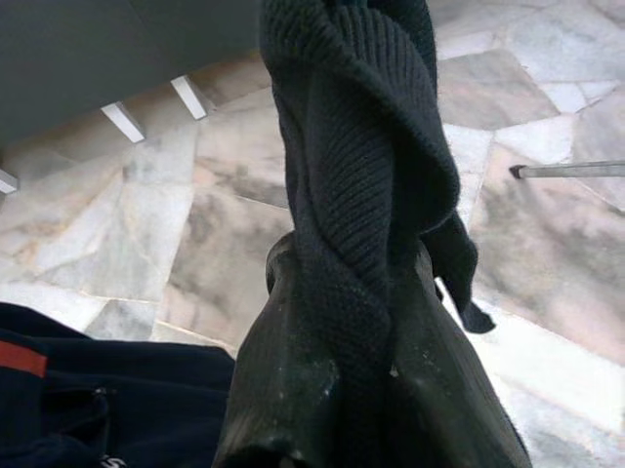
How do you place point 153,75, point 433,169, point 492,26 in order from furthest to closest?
point 492,26
point 153,75
point 433,169

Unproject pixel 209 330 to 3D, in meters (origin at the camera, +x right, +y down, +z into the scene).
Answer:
(-0.205, 0.190, 0.808)

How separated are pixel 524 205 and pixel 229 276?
2.053 ft

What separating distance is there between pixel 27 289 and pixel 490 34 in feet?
4.32

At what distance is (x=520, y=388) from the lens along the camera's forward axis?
0.65m

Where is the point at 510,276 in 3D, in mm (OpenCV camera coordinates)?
(377, 71, 725)

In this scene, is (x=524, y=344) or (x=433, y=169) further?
(x=524, y=344)

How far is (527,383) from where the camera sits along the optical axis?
2.126 ft

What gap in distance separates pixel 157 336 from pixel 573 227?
2.849 ft

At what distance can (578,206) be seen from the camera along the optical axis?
0.76 metres

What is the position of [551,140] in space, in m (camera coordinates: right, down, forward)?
(0.524, -0.211, 0.832)

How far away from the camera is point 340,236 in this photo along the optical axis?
0.06 meters

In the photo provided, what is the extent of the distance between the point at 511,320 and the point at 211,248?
2.041 feet

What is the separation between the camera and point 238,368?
0.06 m

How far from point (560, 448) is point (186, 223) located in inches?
32.87

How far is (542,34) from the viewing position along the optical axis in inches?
37.29

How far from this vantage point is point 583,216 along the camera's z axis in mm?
749

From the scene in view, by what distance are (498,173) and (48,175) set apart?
46.16 inches

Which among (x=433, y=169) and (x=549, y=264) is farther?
(x=549, y=264)

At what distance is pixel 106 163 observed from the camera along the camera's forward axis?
3.487ft

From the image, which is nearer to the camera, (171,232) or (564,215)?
(564,215)

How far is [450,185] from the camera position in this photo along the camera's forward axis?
66 millimetres

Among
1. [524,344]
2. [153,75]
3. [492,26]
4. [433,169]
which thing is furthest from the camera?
[492,26]
